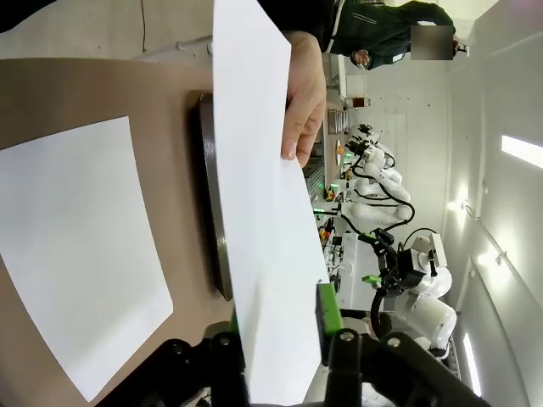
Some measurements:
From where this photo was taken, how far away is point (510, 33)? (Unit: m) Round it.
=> 2.0 meters
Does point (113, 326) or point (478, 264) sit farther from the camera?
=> Point (478, 264)
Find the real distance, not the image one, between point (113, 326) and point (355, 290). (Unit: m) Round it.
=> 2.3 meters
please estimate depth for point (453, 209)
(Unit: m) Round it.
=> 4.5 meters
